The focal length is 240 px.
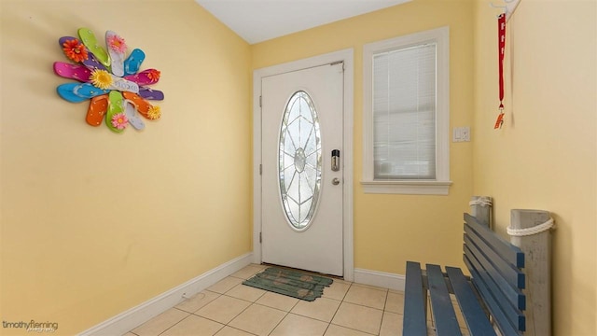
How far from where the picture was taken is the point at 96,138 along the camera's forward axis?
151cm

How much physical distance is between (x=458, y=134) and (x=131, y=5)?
8.74 feet

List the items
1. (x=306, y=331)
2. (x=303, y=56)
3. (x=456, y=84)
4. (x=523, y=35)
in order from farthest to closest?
(x=303, y=56) → (x=456, y=84) → (x=306, y=331) → (x=523, y=35)

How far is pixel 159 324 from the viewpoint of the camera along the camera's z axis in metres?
1.72

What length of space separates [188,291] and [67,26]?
6.62 feet

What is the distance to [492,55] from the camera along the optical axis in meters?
1.52

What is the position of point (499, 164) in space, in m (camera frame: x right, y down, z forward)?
(1.13, -0.02, 1.38)

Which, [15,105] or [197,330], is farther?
[197,330]

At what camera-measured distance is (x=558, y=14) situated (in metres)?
0.83

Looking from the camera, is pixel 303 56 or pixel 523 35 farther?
pixel 303 56

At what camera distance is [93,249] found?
1.49 meters

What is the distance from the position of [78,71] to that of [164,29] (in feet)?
2.60

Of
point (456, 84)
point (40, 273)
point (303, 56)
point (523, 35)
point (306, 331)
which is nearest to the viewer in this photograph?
point (523, 35)

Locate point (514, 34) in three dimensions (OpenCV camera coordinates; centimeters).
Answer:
(102, -63, 116)

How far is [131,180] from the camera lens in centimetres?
171

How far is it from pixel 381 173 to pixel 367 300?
1110mm

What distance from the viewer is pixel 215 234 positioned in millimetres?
2424

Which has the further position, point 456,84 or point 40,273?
point 456,84

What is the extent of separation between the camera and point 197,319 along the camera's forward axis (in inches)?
70.1

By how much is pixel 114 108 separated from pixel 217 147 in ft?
3.23

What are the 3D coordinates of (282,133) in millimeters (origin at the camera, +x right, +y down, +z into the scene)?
(-184, -393, 2752)

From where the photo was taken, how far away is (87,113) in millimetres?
1458

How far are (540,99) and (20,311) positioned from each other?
250 cm
